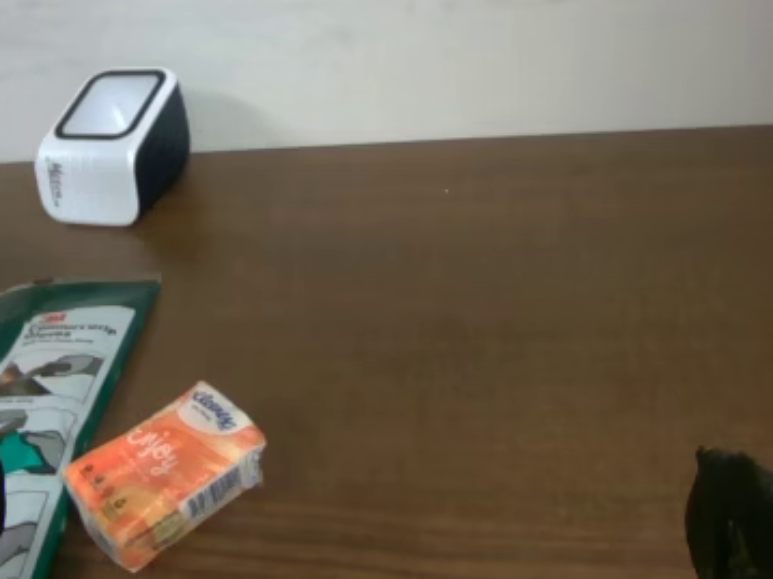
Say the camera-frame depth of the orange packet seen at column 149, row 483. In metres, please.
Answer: Approximately 0.282 metres.
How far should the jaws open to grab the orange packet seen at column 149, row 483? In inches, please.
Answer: Approximately 1.9 inches.
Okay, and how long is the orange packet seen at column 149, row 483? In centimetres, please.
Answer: Approximately 7.6 centimetres.
